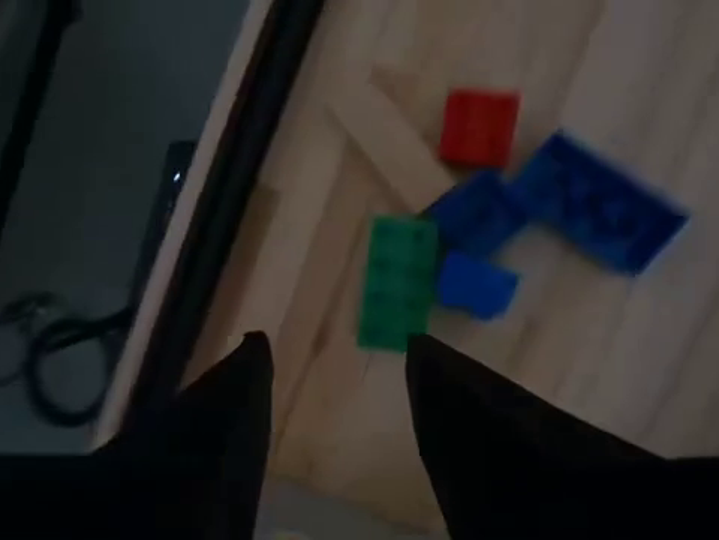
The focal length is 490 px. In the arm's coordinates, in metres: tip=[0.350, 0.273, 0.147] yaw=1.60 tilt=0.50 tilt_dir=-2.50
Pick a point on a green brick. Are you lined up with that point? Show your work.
Green brick: at (400, 281)
Where the gripper would land: (408, 326)
Offset right in the picture ≈ 0.000 m
Offset up in the picture ≈ 0.023 m
Picture right, in the arm's axes = (cos(yaw), sin(yaw)) = (cos(1.60), sin(1.60)) = (-0.029, 1.000)
Picture up, in the arm's axes = (-sin(yaw), cos(yaw)) = (-1.000, -0.029)
Move = offset right × picture right + offset up × picture up = 0.000 × (-0.029, 1.000) + 0.023 × (-1.000, -0.029) = (-0.023, -0.001) m
New position = tip + move = (0.350, 0.273) + (-0.023, -0.001) = (0.327, 0.272) m
Distance to move = √((-0.023)² + (-0.001)²) = 0.023 m
Lined up (within 0.02 m)? 0.023 ≥ 0.02, so no
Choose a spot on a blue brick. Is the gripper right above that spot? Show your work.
Blue brick: at (599, 203)
Where the gripper would land: (408, 326)
Offset right in the picture ≈ 0.084 m
Offset up in the picture ≈ 0.055 m
Picture right, in the arm's axes = (cos(yaw), sin(yaw)) = (cos(1.60), sin(1.60)) = (-0.029, 1.000)
Picture up, in the arm's axes = (-sin(yaw), cos(yaw)) = (-1.000, -0.029)
Move = offset right × picture right + offset up × picture up = 0.084 × (-0.029, 1.000) + 0.055 × (-1.000, -0.029) = (-0.057, 0.082) m
New position = tip + move = (0.350, 0.273) + (-0.057, 0.082) = (0.293, 0.355) m
Distance to move = √((-0.057)² + 0.082²) = 0.100 m
Lined up (within 0.02 m)? 0.100 ≥ 0.02, so no
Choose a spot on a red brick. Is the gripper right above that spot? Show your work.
Red brick: at (480, 126)
Where the gripper would land: (408, 326)
Offset right in the picture ≈ 0.036 m
Offset up in the picture ≈ 0.092 m
Picture right, in the arm's axes = (cos(yaw), sin(yaw)) = (cos(1.60), sin(1.60)) = (-0.029, 1.000)
Picture up, in the arm's axes = (-sin(yaw), cos(yaw)) = (-1.000, -0.029)
Move = offset right × picture right + offset up × picture up = 0.036 × (-0.029, 1.000) + 0.092 × (-1.000, -0.029) = (-0.093, 0.033) m
New position = tip + move = (0.350, 0.273) + (-0.093, 0.033) = (0.257, 0.306) m
Distance to move = √((-0.093)² + 0.033²) = 0.099 m
Lined up (within 0.02 m)? 0.099 ≥ 0.02, so no
